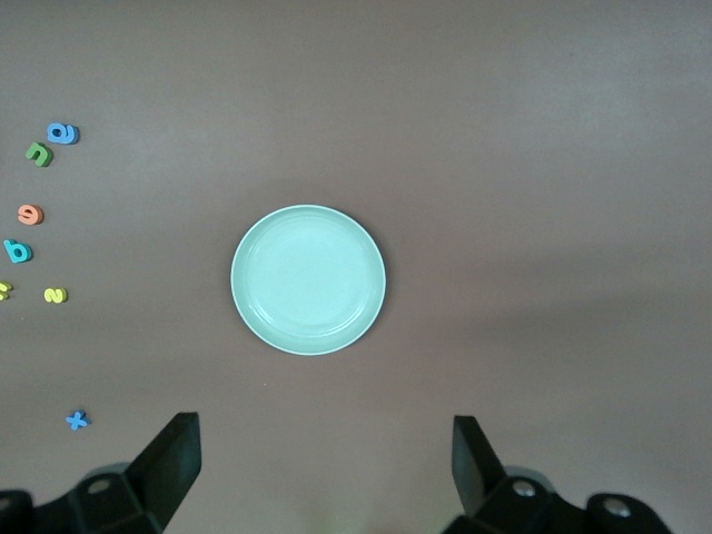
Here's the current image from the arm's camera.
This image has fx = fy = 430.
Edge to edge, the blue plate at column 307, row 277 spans 20 cm.
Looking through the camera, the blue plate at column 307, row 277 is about 57 cm away.
